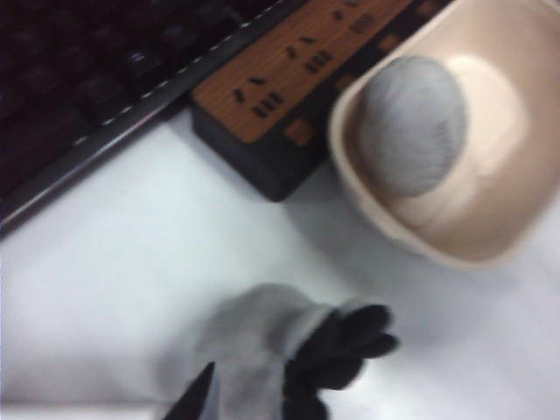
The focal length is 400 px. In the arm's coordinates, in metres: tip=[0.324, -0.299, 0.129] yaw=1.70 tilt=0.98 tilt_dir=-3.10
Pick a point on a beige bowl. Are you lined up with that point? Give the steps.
Beige bowl: at (499, 45)
Spot straight below the gripper: (239, 382)
Gap right in the picture ~ 0.159 m
Gap up in the picture ~ 0.217 m
Picture right, in the arm's axes = (cos(yaw), sin(yaw)) = (cos(1.70), sin(1.70)) = (-0.129, 0.992)
Picture up, in the arm's axes = (-sin(yaw), cos(yaw)) = (-0.992, -0.129)
Move = gap right * picture right + gap up * picture up = 0.159 * (-0.129, 0.992) + 0.217 * (-0.992, -0.129) = (-0.236, 0.130) m
Target = tip + move = (0.324, -0.299) + (-0.236, 0.130) = (0.088, -0.169) m
Distance to move = sqrt((-0.236)**2 + 0.130**2) = 0.269 m
Lined up (within 0.02 m)? 0.269 >= 0.02, so no
